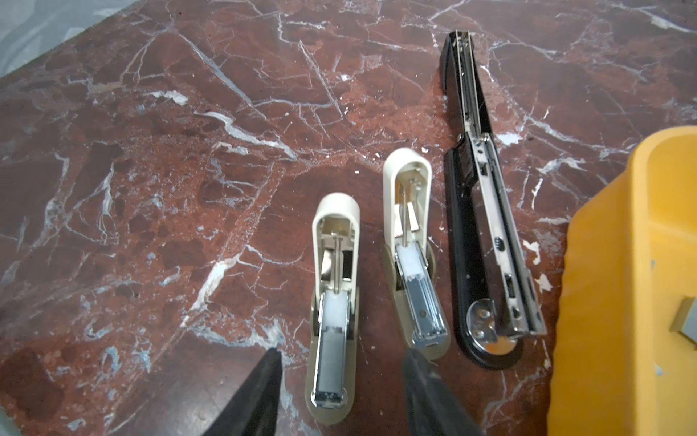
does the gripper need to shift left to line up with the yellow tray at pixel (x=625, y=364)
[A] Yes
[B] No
B
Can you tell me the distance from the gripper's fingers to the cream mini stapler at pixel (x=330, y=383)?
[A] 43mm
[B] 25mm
A
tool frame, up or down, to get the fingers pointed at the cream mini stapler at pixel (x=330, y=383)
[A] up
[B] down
B
